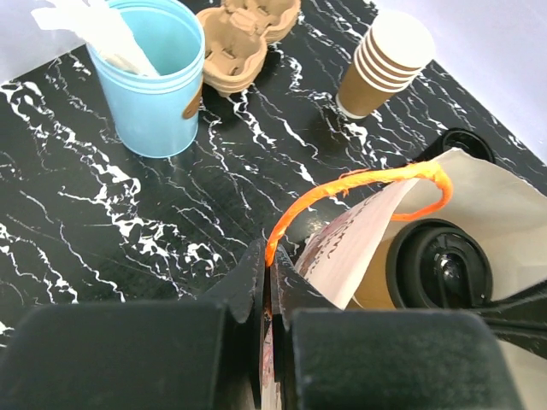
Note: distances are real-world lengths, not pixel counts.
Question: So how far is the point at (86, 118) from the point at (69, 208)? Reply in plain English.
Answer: They're about 12.3 centimetres apart.

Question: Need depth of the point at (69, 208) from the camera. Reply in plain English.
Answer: Its depth is about 38.8 centimetres.

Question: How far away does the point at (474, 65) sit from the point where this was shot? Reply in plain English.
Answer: Estimated at 63.5 centimetres.

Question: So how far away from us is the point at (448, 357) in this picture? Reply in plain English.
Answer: Maybe 3.1 centimetres.

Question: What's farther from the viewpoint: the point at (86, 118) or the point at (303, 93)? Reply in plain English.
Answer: That would be the point at (303, 93).

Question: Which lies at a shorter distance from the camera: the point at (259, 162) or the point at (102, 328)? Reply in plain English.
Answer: Should be the point at (102, 328).

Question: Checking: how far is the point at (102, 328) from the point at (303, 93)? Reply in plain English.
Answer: approx 53.7 centimetres

